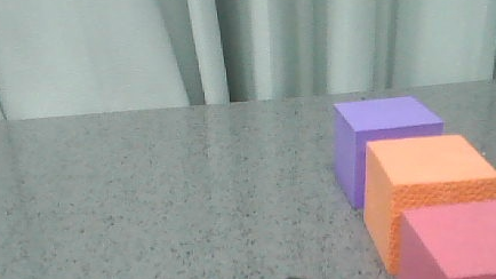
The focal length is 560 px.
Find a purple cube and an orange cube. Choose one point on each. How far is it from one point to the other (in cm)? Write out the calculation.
Purple cube: at (399, 117), depth ≈ 38.7 cm
Orange cube: at (420, 172), depth ≈ 30.5 cm
Gap across the image ≈ 4.2 cm
Depth gap = 38.7 - 30.5 = 8.2 cm
Distance = √(gap across the image² + depth gap²) = √(4.2² + 8.2²) = 9.2 cm
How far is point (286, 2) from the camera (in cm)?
60.8
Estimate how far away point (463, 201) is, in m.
0.30
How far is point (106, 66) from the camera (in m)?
0.60
